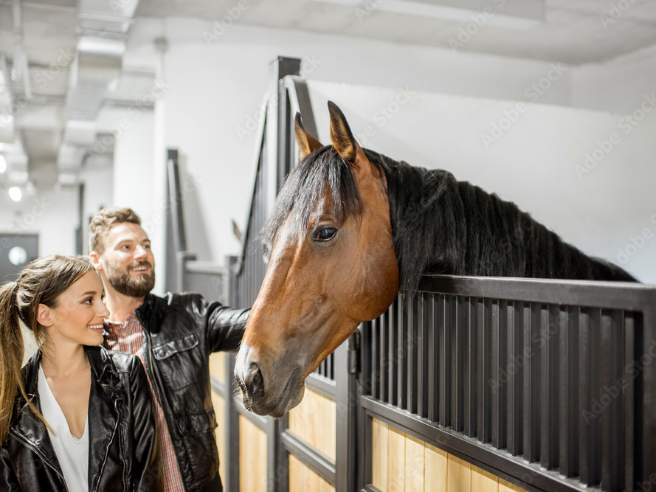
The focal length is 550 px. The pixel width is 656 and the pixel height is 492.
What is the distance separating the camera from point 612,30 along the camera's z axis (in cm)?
478

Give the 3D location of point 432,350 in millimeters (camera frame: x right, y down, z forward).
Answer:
(236, 238, 1247)

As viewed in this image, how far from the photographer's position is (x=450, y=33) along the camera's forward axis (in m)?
4.86

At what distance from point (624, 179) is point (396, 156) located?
127 centimetres

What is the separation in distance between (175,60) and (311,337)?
387cm

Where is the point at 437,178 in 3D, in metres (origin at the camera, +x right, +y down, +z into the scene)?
(0.26, -0.16, 1.32)

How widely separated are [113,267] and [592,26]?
459 cm

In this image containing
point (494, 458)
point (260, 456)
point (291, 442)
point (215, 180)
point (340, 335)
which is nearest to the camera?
point (494, 458)

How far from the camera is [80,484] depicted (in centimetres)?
129

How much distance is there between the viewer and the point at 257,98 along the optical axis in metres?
4.59

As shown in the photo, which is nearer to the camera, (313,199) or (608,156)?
(313,199)

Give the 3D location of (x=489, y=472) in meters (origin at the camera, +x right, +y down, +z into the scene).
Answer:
(0.31, 0.43, 1.05)

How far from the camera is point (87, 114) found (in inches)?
239

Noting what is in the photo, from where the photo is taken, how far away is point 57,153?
1119cm

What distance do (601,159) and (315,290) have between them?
2.17 metres

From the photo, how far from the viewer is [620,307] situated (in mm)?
783

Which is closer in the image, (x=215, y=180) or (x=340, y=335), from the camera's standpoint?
(x=340, y=335)

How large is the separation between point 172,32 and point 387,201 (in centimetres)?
389

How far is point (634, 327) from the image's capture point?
0.79m

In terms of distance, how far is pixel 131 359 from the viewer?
4.71 feet

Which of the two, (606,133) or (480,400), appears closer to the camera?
(480,400)

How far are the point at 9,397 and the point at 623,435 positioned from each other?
4.06ft

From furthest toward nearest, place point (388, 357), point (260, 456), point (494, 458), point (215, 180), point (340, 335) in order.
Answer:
point (215, 180) > point (260, 456) > point (388, 357) > point (340, 335) > point (494, 458)
